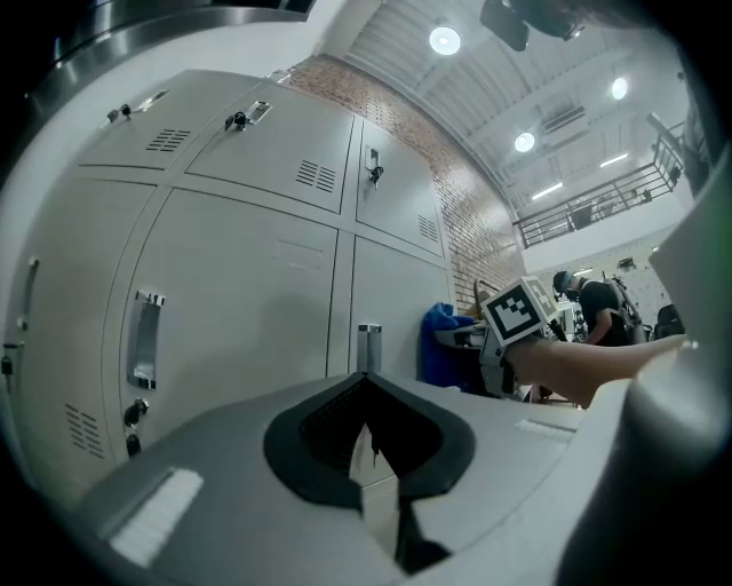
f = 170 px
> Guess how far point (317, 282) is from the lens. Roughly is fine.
23 centimetres.
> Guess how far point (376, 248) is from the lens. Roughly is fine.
31 centimetres.
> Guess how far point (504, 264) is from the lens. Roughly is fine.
270 centimetres.
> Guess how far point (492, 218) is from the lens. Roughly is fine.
289 centimetres.
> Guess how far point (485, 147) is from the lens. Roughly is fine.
317 centimetres.
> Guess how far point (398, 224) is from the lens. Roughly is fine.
36 centimetres.
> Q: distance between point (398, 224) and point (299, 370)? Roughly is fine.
33 centimetres.
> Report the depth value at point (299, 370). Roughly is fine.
19 centimetres.
